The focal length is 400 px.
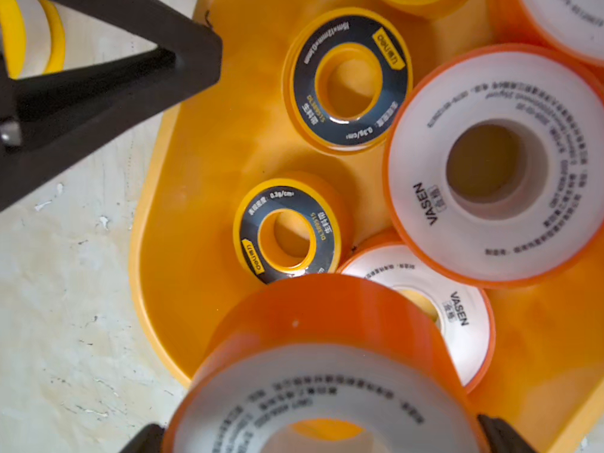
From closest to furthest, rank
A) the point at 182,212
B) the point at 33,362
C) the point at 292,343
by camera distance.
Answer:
the point at 292,343 < the point at 182,212 < the point at 33,362

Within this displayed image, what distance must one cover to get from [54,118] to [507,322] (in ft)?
0.588

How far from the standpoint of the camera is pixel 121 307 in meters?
0.258

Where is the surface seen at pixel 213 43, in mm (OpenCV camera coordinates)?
(-29, -58, 137)

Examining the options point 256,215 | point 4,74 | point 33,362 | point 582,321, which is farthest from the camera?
point 33,362

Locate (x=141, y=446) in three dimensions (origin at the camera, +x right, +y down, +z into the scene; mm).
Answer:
(-34, 43, 88)

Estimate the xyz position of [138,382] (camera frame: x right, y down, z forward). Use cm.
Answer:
(-10.4, 9.2, 26.5)

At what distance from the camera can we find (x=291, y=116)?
17.9 centimetres

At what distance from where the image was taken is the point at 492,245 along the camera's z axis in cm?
13.0

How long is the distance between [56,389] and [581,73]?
34.1 cm

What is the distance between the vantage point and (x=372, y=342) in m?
0.077

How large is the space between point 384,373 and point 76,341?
0.263 meters

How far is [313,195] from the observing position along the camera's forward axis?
181 millimetres

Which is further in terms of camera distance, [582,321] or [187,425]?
[582,321]

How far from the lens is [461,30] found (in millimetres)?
166

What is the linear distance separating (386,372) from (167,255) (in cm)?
12.1

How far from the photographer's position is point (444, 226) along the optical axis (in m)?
0.135

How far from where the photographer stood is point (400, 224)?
0.456ft

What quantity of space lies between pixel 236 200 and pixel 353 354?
0.134 meters

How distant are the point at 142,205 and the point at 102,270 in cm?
12.2

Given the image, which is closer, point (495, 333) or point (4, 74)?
point (4, 74)

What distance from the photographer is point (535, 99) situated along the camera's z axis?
12.0cm
